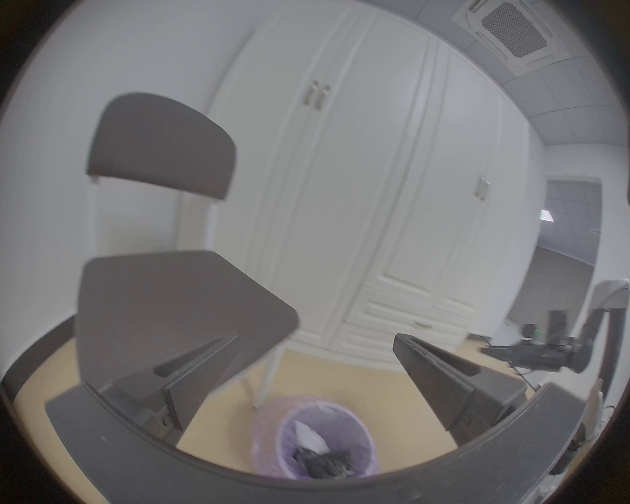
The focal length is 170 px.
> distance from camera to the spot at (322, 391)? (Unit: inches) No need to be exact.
23 in.
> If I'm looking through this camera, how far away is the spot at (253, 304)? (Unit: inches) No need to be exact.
13 in.
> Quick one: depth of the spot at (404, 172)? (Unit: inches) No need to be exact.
21 in.
